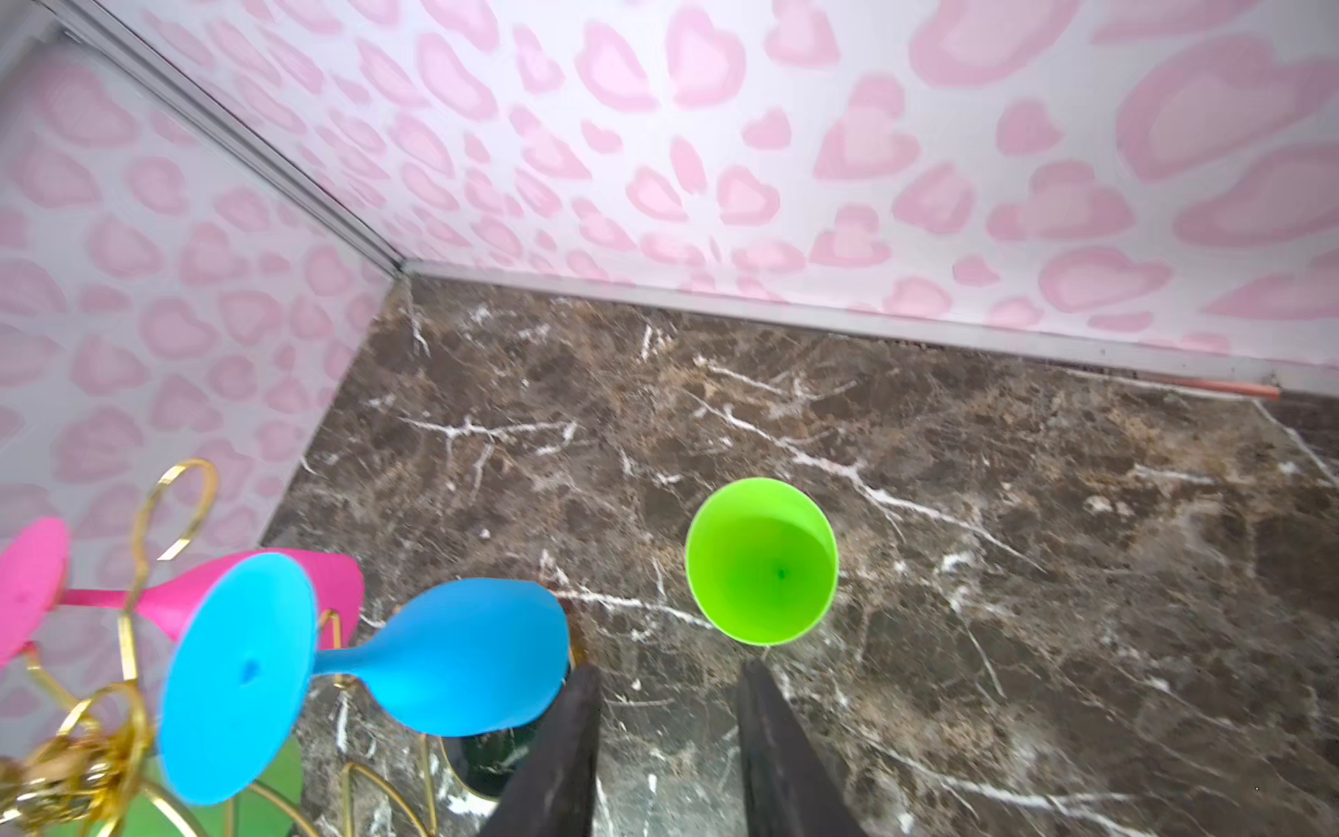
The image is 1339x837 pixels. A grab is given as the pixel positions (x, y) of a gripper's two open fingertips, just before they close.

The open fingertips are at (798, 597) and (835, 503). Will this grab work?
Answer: No

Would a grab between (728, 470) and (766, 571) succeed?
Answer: Yes

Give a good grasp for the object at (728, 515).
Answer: [[763, 658], [828, 506]]

